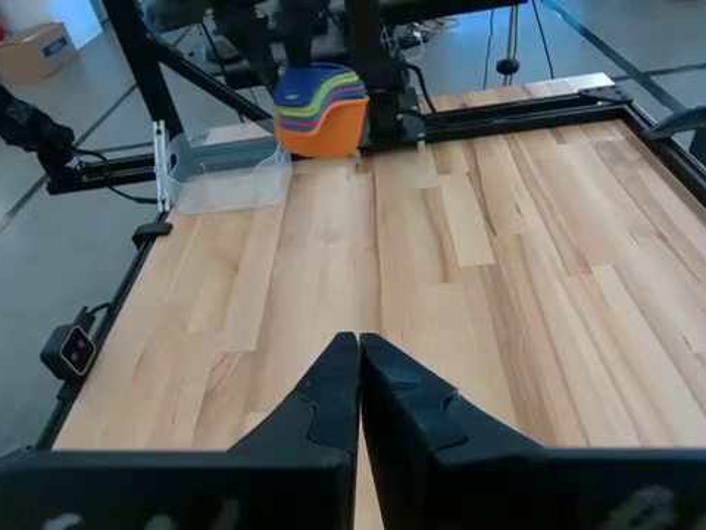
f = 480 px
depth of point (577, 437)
~40.2 centimeters
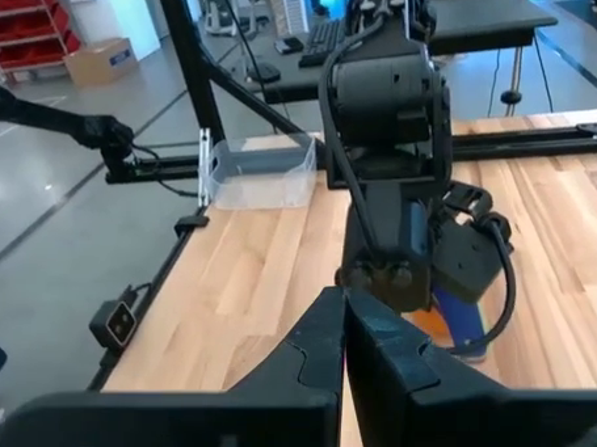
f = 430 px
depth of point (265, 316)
~55.2 centimeters
